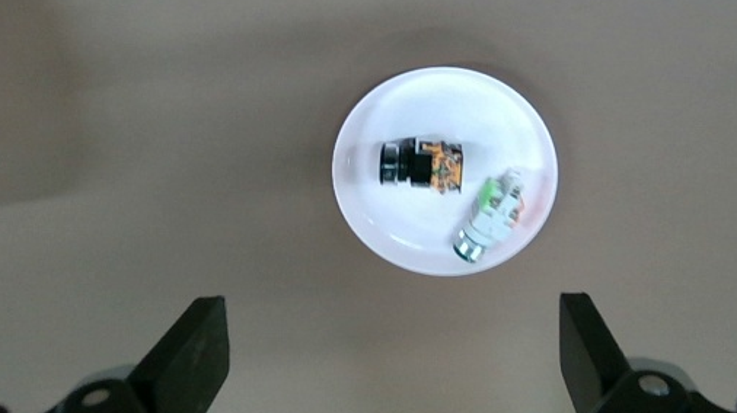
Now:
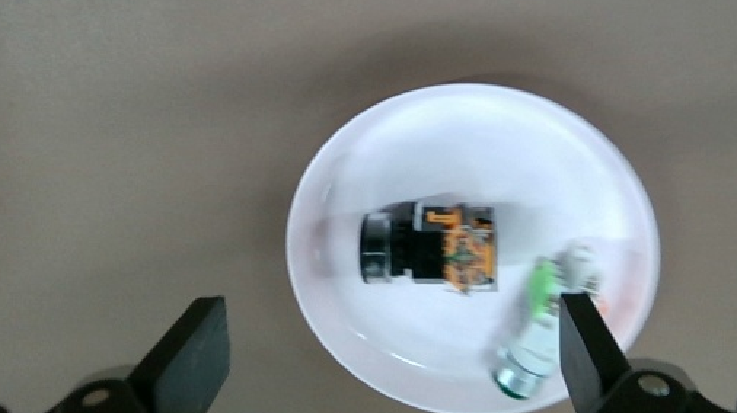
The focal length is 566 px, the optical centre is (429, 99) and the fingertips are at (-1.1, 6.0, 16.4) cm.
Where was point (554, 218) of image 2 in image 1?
[499, 153]
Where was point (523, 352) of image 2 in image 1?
[473, 231]
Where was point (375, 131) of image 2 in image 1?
[392, 92]
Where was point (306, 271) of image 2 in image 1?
[342, 178]
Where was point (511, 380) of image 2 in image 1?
[466, 249]
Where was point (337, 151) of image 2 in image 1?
[367, 104]
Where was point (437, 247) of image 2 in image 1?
[428, 164]
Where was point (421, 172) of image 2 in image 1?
[420, 119]
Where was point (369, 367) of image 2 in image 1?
[375, 242]
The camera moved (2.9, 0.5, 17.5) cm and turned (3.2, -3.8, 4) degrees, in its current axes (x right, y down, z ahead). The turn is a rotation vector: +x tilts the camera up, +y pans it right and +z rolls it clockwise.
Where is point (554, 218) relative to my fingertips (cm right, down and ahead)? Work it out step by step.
Same point in image 1: (499, 153)
Lens distortion: small
With the camera's turn undone = (499, 153) rotated by (-3.2, 3.8, -4) degrees = (543, 179)
Shift in y = 179 − 218 = -39 px
Pixels from centre = 179 − 99 = 80 px
Depth = (focal length × move down − pixels from centre × move ahead) ÷ shift = (566 × 0.5 − 80 × 17.5) ÷ (-39) = (283 − 1400) ÷ (-39) = -1117 ÷ (-39) = 28.6 cm
Right of the camera = (x − centre x) × depth ÷ focal length = (554 − 429) × 28.6 ÷ 566 = 6.3 cm
Down from the camera = (y − centre y) × depth ÷ focal length = (218 − 99) × 28.6 ÷ 566 = 6.0 cm
From the fingertips = (right, down, depth) − fingertips = (6.3, 6.0, 28.6) − (-1.1, 6.0, 16.4) = (7.4, 0.0, 12.2) cm
Between the fingers? no
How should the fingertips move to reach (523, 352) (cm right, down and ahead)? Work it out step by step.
Same point in image 1: (473, 231)
Lens distortion: small
With the camera's turn undone = (473, 231) rotated by (-3.2, 3.8, -4) degrees = (522, 261)
Shift in y = 261 − 352 = -91 px
Pixels from centre = 261 − 99 = 162 px
Depth = (focal length × move down − pixels from centre × move ahead) ÷ shift = (566 × 0.5 − 162 × 17.5) ÷ (-91) = (283 − 2835) ÷ (-91) = -2552 ÷ (-91) = 28.0 cm
Right of the camera = (x − centre x) × depth ÷ focal length = (523 − 429) × 28.0 ÷ 566 = 4.7 cm
Down from the camera = (y − centre y) × depth ÷ focal length = (352 − 99) × 28.0 ÷ 566 = 12.5 cm
From the fingertips = (right, down, depth) − fingertips = (4.7, 12.5, 28.0) − (-1.1, 6.0, 16.4) = (5.8, 6.5, 11.6) cm
Between the fingers? no
